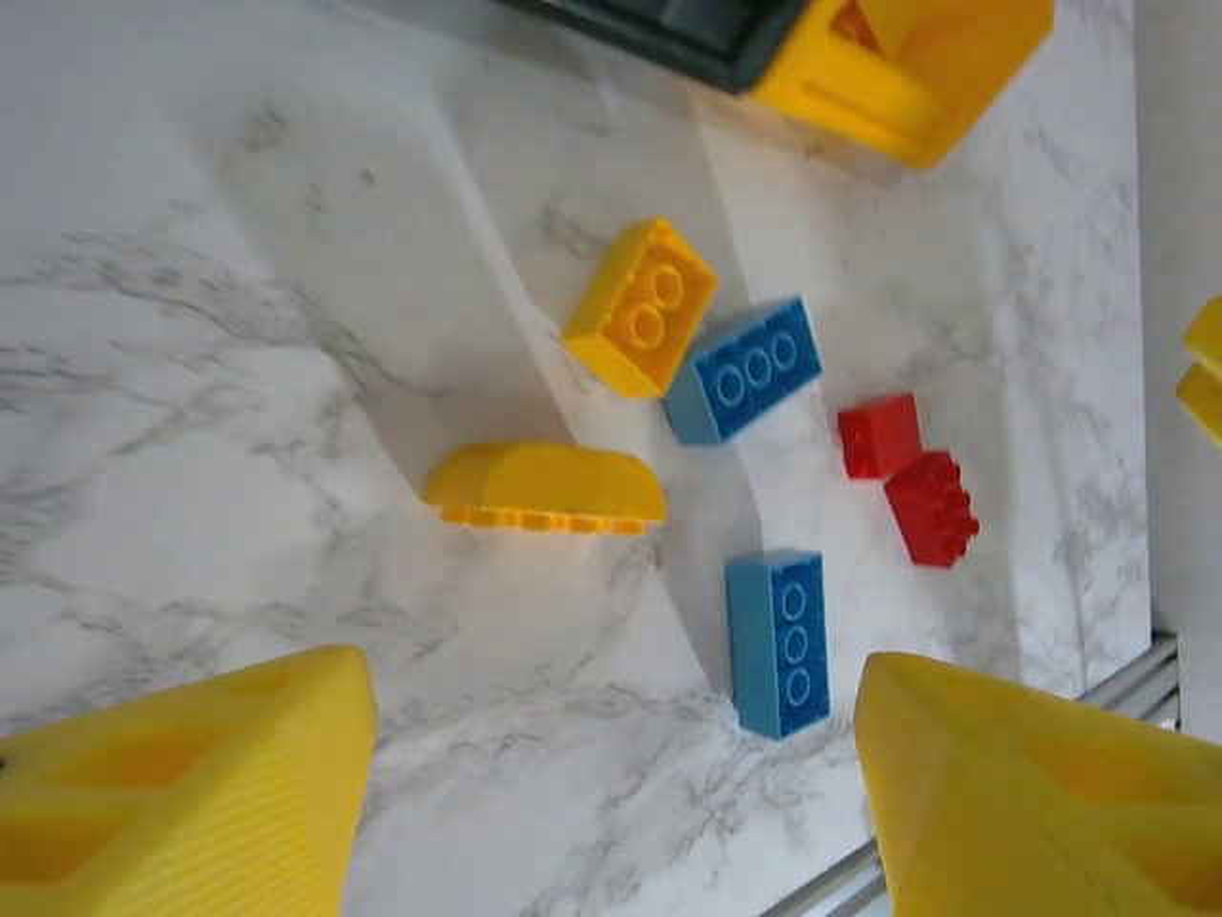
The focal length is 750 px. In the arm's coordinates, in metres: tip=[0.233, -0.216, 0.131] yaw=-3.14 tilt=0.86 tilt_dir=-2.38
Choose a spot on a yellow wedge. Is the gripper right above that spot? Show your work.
Yellow wedge: pixel (545, 488)
Where the gripper would land: (307, 582)
Gap right in the picture ≈ 0.049 m
Gap up in the picture ≈ 0.025 m
Picture right, in the arm's axes = (cos(yaw), sin(yaw)) = (cos(-3.14), sin(-3.14)) = (-1.000, -0.002)
Picture up, in the arm's axes = (-sin(yaw), cos(yaw)) = (0.002, -1.000)
Move = gap right × picture right + gap up × picture up = 0.049 × (-1.000, -0.002) + 0.025 × (0.002, -1.000) = (-0.049, -0.025) m
New position = tip + move = (0.233, -0.216) + (-0.049, -0.025) = (0.184, -0.241) m
Length of the move = √((-0.049)² + (-0.025)²) = 0.055 m
Lined up (within 0.02 m)? 0.055 ≥ 0.02, so no
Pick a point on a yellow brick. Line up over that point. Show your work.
Yellow brick: pixel (644, 308)
Where the gripper would land: (307, 582)
Gap right in the picture ≈ 0.091 m
Gap up in the picture ≈ 0.080 m
Picture right, in the arm's axes = (cos(yaw), sin(yaw)) = (cos(-3.14), sin(-3.14)) = (-1.000, -0.002)
Picture up, in the arm's axes = (-sin(yaw), cos(yaw)) = (0.002, -1.000)
Move = gap right × picture right + gap up × picture up = 0.091 × (-1.000, -0.002) + 0.080 × (0.002, -1.000) = (-0.091, -0.080) m
New position = tip + move = (0.233, -0.216) + (-0.091, -0.080) = (0.142, -0.296) m
Length of the move = √((-0.091)² + (-0.080)²) = 0.121 m
Lined up to begin with (within 0.02 m)? 0.121 ≥ 0.02, so no
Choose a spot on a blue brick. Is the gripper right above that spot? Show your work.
Blue brick: pixel (781, 640)
Where the gripper would land: (307, 582)
Gap right in the picture ≈ 0.160 m
Gap up in the picture ≈ -0.030 m
Picture right, in the arm's axes = (cos(yaw), sin(yaw)) = (cos(-3.14), sin(-3.14)) = (-1.000, -0.002)
Picture up, in the arm's axes = (-sin(yaw), cos(yaw)) = (0.002, -1.000)
Move = gap right × picture right + gap up × picture up = 0.160 × (-1.000, -0.002) + (-0.030) × (0.002, -1.000) = (-0.160, 0.030) m
New position = tip + move = (0.233, -0.216) + (-0.160, 0.030) = (0.073, -0.186) m
Length of the move = √((-0.160)² + 0.030²) = 0.163 m
Lined up (within 0.02 m)? 0.163 ≥ 0.02, so no
